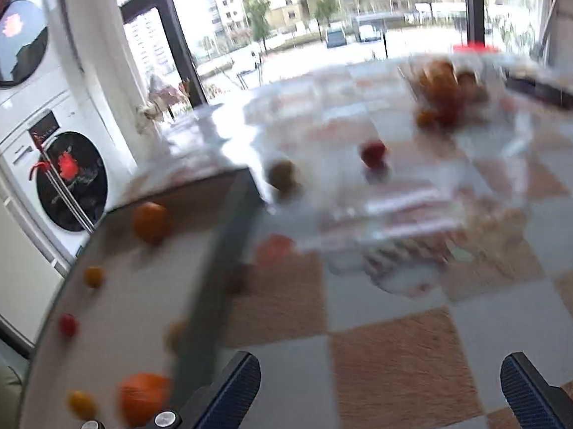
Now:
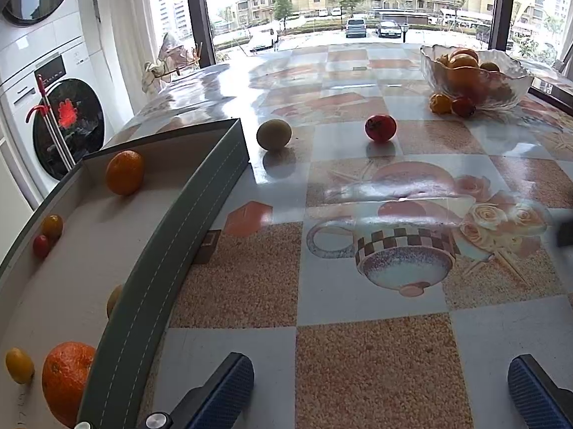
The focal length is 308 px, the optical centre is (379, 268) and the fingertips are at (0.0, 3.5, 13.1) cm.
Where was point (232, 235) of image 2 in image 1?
[259, 266]
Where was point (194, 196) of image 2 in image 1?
[220, 237]
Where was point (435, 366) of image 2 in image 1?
[442, 349]
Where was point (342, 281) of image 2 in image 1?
[358, 292]
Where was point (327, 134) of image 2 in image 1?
[327, 163]
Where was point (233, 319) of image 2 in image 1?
[274, 334]
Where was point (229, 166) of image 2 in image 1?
[245, 206]
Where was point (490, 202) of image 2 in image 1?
[475, 205]
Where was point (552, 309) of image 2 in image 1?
[536, 291]
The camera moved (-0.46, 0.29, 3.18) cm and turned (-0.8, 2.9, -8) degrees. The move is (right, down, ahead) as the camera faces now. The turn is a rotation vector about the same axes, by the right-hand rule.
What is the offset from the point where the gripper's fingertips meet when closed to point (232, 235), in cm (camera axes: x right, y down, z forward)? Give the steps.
Same point in image 1: (259, 266)
Lens distortion: too large to triangulate
Depth: about 15.7 cm
Right of the camera: about -8.2 cm
Down from the camera: about -1.8 cm
From the fingertips = (right, down, depth) - fingertips = (-8.2, -1.8, 15.7) - (0.0, 3.5, 13.1) = (-8.2, -5.3, 2.6) cm
Between the fingers? no
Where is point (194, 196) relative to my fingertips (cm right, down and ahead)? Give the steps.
Same point in image 1: (220, 237)
Lens distortion: too large to triangulate
Depth: about 14.1 cm
Right of the camera: about -10.0 cm
Down from the camera: about -3.9 cm
From the fingertips = (right, down, depth) - fingertips = (-10.0, -3.9, 14.1) - (0.0, 3.5, 13.1) = (-10.0, -7.4, 1.0) cm
Between the fingers? no
